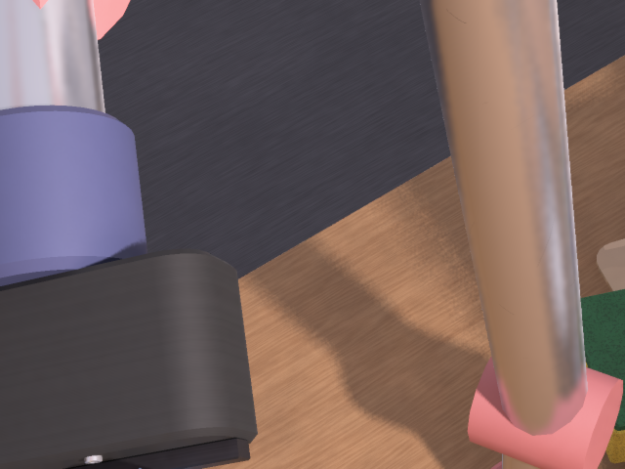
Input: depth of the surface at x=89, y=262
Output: ~0.414 m
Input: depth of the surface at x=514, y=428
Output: ~0.744 m
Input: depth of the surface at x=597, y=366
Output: ~0.883 m
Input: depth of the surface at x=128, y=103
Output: ~2.418 m
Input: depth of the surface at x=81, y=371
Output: ~0.404 m
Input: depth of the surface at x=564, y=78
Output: ~2.370 m
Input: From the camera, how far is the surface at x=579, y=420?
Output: ~0.730 m
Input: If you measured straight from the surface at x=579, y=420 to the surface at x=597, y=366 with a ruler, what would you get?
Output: ~0.158 m
